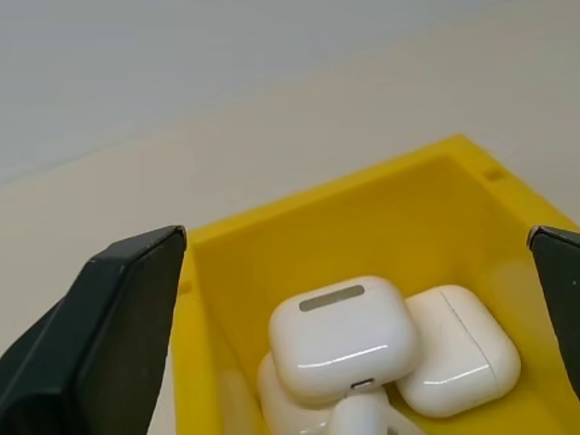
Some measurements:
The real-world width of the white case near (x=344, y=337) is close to 48 mm.
